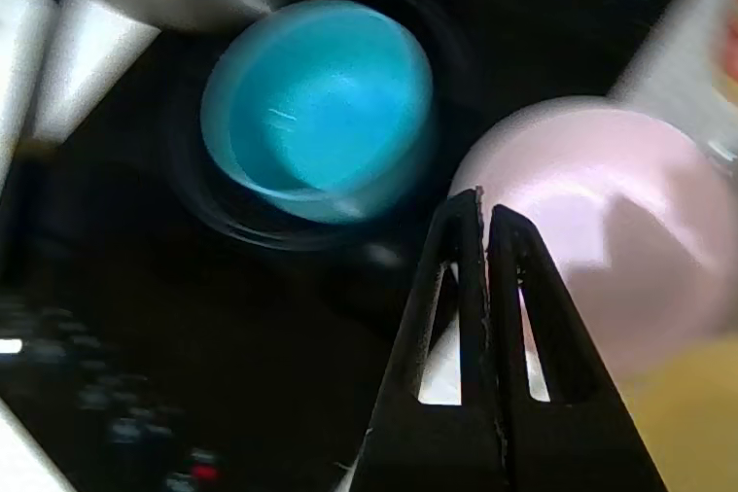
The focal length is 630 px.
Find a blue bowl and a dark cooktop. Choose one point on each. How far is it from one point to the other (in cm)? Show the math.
Blue bowl: pixel (318, 106), depth ~ 35.9 cm
Dark cooktop: pixel (116, 352), depth ~ 34.9 cm
Offset in the image plane ~ 17.7 cm
Depth offset = 35.9 - 34.9 = 1.0 cm
Total distance = sqrt(offset in the image plane**2 + depth offset**2) = sqrt(17.7**2 + 1.0**2) = 17.7 cm
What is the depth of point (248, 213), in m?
0.35
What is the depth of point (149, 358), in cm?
34.4
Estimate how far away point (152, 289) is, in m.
0.36
